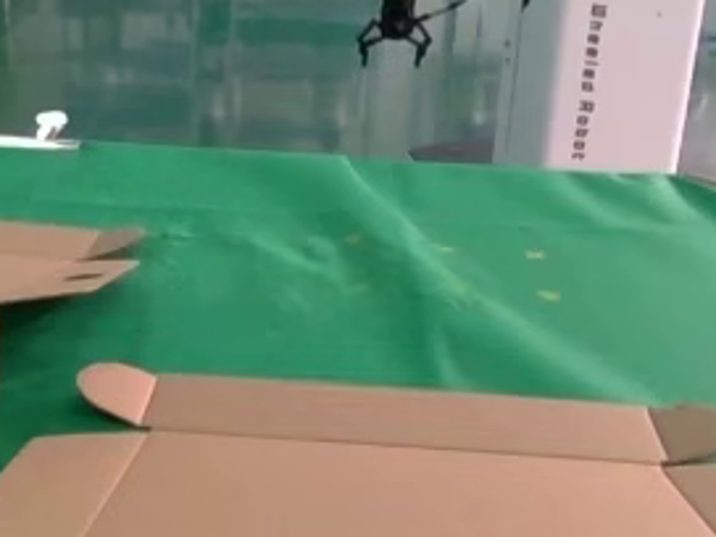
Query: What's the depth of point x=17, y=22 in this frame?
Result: 4008 millimeters
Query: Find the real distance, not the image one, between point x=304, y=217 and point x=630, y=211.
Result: 228 millimeters
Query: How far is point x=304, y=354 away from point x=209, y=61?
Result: 3274 millimeters
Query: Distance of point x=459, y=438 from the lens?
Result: 467 millimeters
